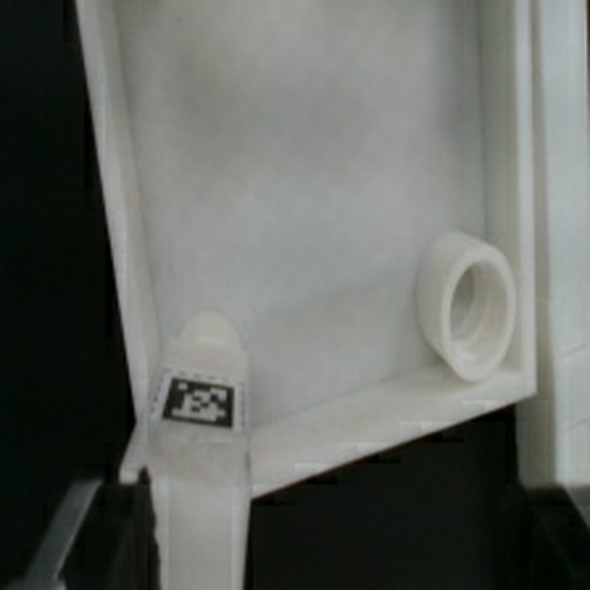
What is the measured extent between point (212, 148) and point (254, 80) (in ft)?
0.08

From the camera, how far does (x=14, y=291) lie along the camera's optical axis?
177mm

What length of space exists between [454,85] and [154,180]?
0.13m

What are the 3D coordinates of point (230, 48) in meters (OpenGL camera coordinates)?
(-0.029, 0.057, -0.174)

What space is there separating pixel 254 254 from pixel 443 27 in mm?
101

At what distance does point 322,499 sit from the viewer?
208 mm

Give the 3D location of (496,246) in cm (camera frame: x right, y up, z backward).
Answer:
(9.0, 1.1, -19.1)

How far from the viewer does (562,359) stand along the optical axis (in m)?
0.18

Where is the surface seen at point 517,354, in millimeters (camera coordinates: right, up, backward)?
(95, -16, -182)

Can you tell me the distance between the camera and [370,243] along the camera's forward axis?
0.19 m

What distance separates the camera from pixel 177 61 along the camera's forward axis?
172 mm

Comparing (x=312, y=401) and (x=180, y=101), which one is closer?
(x=180, y=101)

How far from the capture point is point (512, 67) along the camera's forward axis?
6.61 inches

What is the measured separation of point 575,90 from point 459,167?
47 millimetres

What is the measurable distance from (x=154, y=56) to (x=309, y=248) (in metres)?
0.08

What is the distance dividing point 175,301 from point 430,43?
130 millimetres

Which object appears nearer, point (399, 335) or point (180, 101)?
point (180, 101)

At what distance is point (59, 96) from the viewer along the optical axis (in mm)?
171

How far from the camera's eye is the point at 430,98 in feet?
0.61

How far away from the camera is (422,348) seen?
0.654 ft
